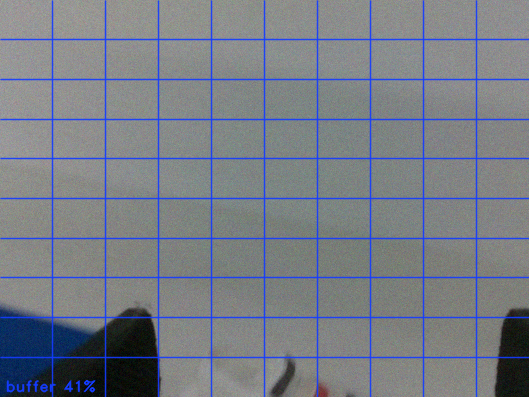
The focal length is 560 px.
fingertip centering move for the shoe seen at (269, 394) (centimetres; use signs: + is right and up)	-2.7, -16.9
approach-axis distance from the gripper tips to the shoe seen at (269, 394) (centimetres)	19.2
